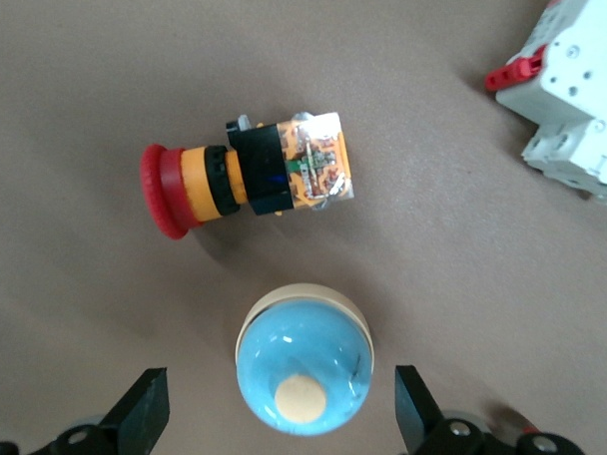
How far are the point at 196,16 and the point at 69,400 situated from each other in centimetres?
19.6

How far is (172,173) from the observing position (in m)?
0.141

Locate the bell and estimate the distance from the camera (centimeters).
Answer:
[303, 363], 14.9 centimeters

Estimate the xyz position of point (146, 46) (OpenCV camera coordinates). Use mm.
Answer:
(-66, -76, 163)

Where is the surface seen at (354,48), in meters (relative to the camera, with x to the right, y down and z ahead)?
(0.021, -0.074, 0.160)

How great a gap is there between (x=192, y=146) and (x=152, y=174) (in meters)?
0.035

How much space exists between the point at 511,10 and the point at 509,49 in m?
0.015

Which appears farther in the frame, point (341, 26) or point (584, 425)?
point (584, 425)

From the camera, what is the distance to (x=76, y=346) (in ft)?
0.628

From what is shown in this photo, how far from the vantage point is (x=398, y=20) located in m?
0.157

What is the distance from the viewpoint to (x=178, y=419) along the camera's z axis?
0.645 feet

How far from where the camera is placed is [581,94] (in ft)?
0.418

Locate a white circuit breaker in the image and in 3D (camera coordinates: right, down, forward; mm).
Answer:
(573,112), at (94, -40, 132)

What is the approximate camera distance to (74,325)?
0.621 feet

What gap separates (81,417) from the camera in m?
0.199

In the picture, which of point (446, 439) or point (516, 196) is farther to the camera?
point (516, 196)

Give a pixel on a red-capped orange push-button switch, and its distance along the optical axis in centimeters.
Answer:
(250,175), 14.2 centimeters

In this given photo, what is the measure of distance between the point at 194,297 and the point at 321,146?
3.78 inches

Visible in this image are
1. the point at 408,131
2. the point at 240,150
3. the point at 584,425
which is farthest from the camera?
the point at 584,425

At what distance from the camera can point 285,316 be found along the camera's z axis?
6.22 inches
